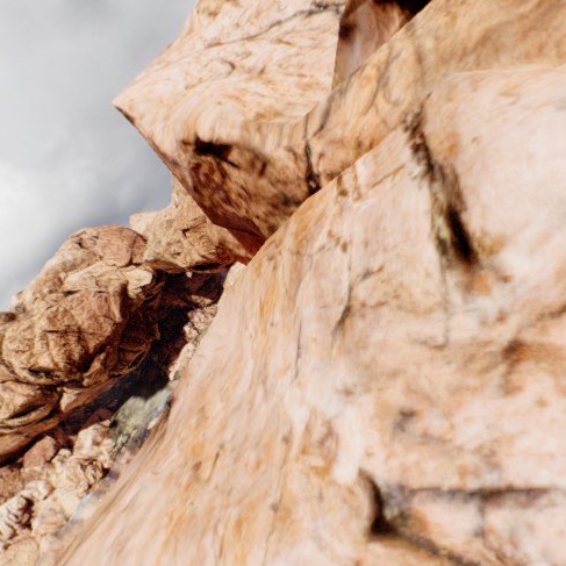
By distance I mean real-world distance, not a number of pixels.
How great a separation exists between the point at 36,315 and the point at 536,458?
88.7 meters

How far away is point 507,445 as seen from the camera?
424 centimetres

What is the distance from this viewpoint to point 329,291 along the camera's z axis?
635cm

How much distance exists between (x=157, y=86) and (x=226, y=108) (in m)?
5.42

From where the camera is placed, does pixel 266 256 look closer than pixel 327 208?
No

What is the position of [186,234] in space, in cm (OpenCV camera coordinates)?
(-1838, -927, 7123)

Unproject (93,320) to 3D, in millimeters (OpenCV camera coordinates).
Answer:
(-38518, 7593, 75789)

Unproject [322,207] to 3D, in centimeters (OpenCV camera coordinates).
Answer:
(86, -163, 808)

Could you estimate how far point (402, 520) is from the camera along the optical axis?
4492 millimetres

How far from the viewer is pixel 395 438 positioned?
4.76 m

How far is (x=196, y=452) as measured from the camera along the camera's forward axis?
24.4 feet

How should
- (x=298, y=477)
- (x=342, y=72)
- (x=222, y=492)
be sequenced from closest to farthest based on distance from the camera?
(x=298, y=477) → (x=222, y=492) → (x=342, y=72)

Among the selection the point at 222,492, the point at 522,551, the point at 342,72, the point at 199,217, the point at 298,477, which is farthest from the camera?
the point at 199,217

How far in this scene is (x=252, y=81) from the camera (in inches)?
494

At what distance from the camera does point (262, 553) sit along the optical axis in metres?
4.97

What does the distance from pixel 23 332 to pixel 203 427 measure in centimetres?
8044

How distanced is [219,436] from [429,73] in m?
7.78

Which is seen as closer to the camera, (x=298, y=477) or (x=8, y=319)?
(x=298, y=477)

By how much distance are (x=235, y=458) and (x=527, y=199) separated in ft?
19.2

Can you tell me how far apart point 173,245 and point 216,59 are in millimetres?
63661

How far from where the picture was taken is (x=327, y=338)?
235 inches

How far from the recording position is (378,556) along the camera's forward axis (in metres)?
4.52

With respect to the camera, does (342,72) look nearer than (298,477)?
No
